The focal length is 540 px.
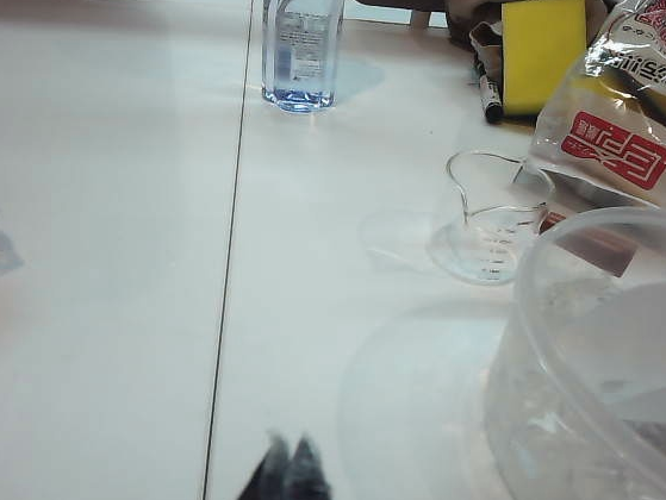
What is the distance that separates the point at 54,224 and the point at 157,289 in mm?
81

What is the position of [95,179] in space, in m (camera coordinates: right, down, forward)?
(-0.148, -0.044, 0.342)

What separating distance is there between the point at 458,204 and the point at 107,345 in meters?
0.234

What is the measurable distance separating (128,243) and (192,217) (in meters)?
0.041

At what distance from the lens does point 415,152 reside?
0.416 metres

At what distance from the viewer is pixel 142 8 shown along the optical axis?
1.938 ft

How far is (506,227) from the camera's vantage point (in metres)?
0.296

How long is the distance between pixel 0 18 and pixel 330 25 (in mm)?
345

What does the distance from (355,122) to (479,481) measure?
0.998 feet

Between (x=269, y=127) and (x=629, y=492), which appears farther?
(x=269, y=127)

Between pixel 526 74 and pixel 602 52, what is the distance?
9.8cm

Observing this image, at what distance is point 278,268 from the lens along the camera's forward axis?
0.298m

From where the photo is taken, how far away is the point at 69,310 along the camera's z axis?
26.0 centimetres

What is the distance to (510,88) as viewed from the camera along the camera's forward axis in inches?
18.22

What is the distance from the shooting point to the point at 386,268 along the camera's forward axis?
0.307 m

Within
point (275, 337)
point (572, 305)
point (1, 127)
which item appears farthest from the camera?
point (1, 127)

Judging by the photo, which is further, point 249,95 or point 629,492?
point 249,95

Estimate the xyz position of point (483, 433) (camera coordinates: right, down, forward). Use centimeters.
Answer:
(6.4, 7.8, 23.1)

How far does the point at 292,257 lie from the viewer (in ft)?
1.004

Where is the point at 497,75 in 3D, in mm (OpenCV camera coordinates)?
(152, -161, 496)

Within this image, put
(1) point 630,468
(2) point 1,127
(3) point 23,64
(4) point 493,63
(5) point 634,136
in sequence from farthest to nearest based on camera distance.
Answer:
(4) point 493,63 → (3) point 23,64 → (2) point 1,127 → (5) point 634,136 → (1) point 630,468

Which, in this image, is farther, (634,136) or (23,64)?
(23,64)

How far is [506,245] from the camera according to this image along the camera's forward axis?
12.02 inches
